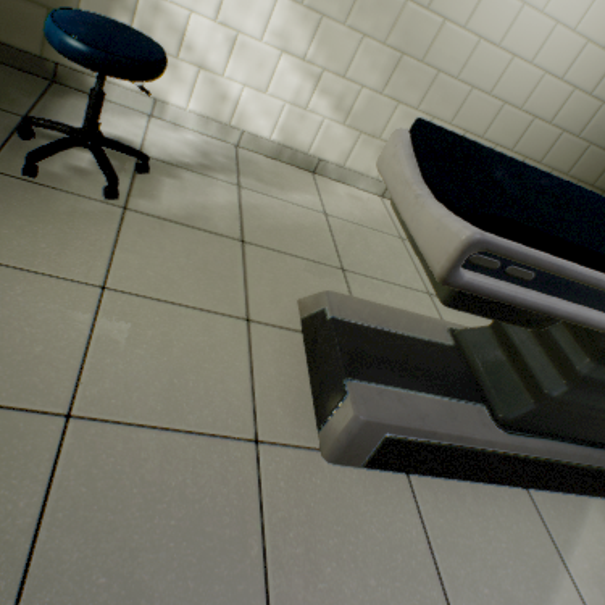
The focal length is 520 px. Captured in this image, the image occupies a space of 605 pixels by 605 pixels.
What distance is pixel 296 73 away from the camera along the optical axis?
2754 mm

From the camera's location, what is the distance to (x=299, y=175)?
3053mm

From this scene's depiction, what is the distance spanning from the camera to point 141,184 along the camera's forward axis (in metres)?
2.25

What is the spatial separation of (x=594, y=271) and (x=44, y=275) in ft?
5.22

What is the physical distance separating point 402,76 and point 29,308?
90.7 inches

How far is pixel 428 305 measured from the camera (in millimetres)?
2523

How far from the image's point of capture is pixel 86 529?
3.85ft

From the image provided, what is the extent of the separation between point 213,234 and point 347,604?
4.72 ft

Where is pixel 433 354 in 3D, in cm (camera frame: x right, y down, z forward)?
(50, 19, 197)

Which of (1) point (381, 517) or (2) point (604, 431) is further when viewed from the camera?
(2) point (604, 431)

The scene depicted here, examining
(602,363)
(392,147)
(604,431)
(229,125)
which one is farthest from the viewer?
(229,125)

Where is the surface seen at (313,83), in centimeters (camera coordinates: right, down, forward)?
(6, -125, 280)

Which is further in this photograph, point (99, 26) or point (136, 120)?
point (136, 120)

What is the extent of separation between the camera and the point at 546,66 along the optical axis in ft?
9.52

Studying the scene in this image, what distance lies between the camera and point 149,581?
3.78 ft

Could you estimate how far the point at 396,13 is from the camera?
2.61m

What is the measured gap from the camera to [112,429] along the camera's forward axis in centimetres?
136

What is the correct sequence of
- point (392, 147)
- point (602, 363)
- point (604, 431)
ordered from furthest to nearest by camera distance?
point (604, 431) → point (602, 363) → point (392, 147)

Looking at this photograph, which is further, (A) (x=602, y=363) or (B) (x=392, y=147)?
(A) (x=602, y=363)

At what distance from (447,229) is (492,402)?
91 cm

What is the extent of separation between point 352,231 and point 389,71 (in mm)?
950

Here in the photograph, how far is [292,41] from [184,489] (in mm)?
2283

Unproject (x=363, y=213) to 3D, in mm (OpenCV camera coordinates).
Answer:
(367, -540, 3024)
